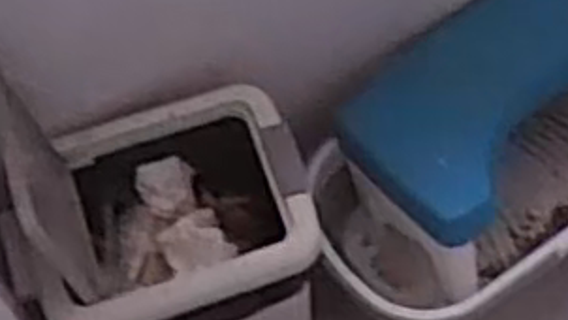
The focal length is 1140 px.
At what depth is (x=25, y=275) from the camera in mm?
1002

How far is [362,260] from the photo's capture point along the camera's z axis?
132.3 centimetres

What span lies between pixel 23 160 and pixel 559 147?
2.061ft

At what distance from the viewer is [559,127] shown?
52.55 inches

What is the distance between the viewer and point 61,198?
3.493 ft

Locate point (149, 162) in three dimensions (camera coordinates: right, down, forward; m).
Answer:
(-0.128, 0.002, 1.107)

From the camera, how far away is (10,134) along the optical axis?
39.73 inches

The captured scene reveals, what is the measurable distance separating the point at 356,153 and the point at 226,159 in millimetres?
151

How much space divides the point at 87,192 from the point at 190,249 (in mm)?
123

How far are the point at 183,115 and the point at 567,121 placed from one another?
511mm

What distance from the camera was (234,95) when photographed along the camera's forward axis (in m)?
1.057

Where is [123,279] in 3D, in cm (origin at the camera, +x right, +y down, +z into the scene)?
(-15.1, 11.2, 109.7)

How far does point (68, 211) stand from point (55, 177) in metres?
0.037

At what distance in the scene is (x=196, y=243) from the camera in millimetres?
1049

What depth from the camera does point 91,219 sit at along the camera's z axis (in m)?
1.104

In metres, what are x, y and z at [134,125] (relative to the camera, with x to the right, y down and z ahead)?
(-0.136, -0.032, 1.055)

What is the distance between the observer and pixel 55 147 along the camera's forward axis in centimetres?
105.6

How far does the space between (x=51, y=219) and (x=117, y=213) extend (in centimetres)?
7.2
